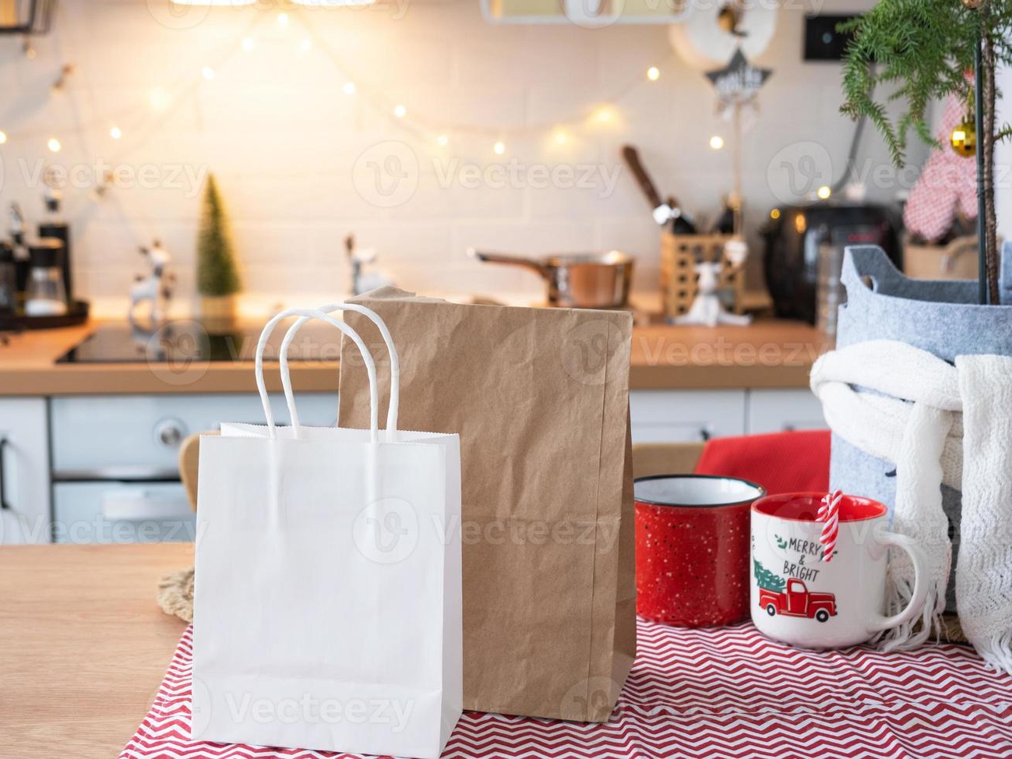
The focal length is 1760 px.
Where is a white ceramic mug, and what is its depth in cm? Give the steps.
Pixel: (819, 583)
Opposite edges: (752, 551), (922, 601)
Span in pixels = sqrt((922 - 752)^2 + (601 - 551)^2) = 177 px
Real span ≈ 12.8 cm
Distance from the camera = focal length * real span / span in pixels = 1760 * 12.8 / 177 = 127.3 cm
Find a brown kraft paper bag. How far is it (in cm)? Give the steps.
Pixel: (524, 487)
Opposite edges: (476, 308), (586, 720)
Span in pixels = sqrt((586 - 476)^2 + (720 - 308)^2) = 426 px
Real span ≈ 29.5 cm
Distance from the camera = focal length * real span / span in pixels = 1760 * 29.5 / 426 = 121.9 cm
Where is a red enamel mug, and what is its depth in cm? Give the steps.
Pixel: (692, 548)
Opposite edges: (692, 625), (694, 475)
Span in pixels = sqrt((694 - 692)^2 + (625 - 475)^2) = 150 px
Real span ≈ 11.2 cm
Distance from the camera = focal length * real span / span in pixels = 1760 * 11.2 / 150 = 131.4 cm
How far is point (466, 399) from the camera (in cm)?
122.6
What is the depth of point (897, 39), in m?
1.301
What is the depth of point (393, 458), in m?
1.164
